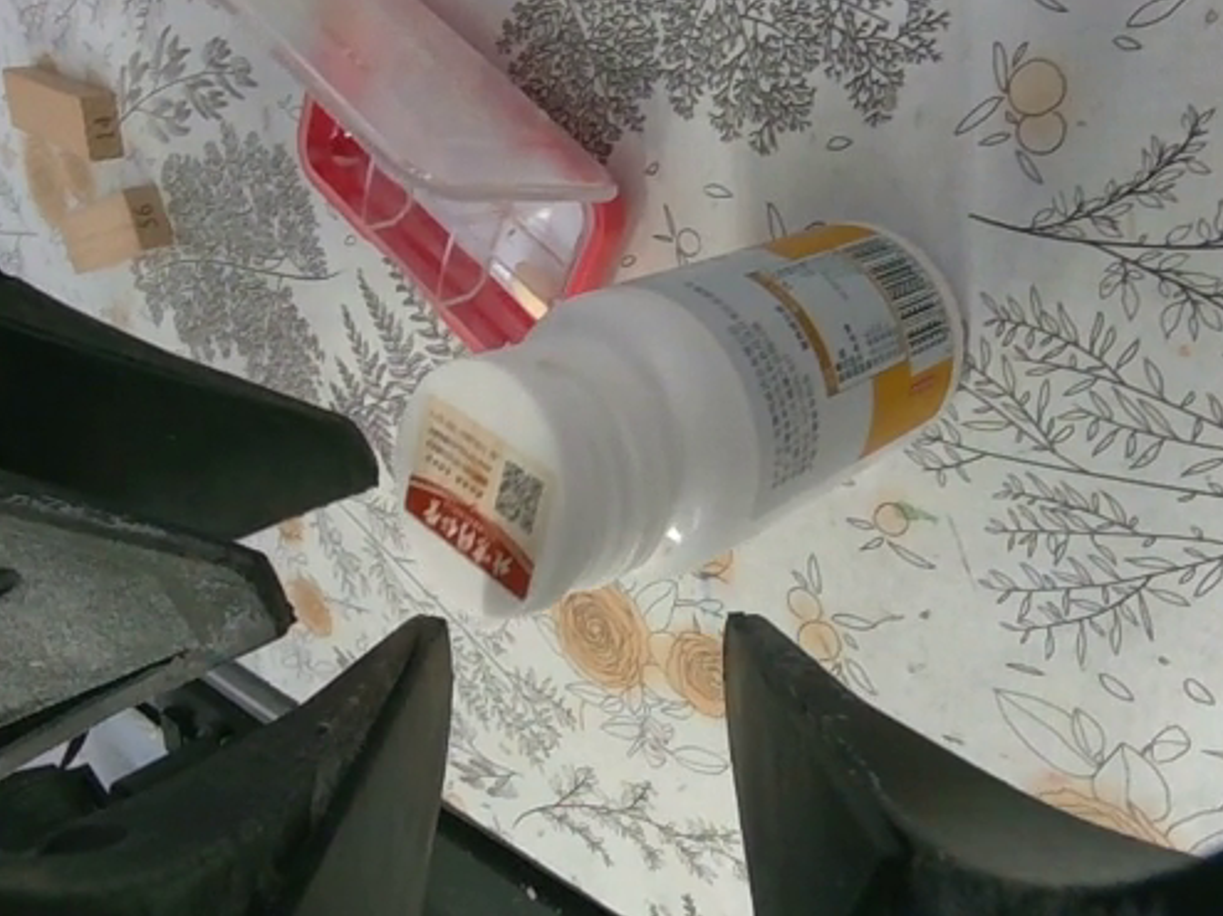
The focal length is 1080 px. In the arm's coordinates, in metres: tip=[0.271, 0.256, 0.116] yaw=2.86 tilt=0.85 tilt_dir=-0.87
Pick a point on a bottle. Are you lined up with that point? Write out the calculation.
Bottle: pixel (615, 441)
Spot straight below the gripper: (747, 542)
Error right in the picture ≈ -0.007 m
Error up in the picture ≈ 0.023 m
Picture right, in the arm's axes = (cos(yaw), sin(yaw)) = (cos(2.86), sin(2.86)) = (-0.961, 0.278)
Picture up, in the arm's axes = (-sin(yaw), cos(yaw)) = (-0.278, -0.961)
Move = error right × picture right + error up × picture up = -0.007 × (-0.961, 0.278) + 0.023 × (-0.278, -0.961) = (0.000, -0.024) m
Goal = tip + move = (0.271, 0.256) + (0.000, -0.024) = (0.271, 0.232) m
Length of the move = √(0.000² + (-0.024)²) = 0.024 m
Lined up (within 0.02 m)? 0.024 ≥ 0.02, so no
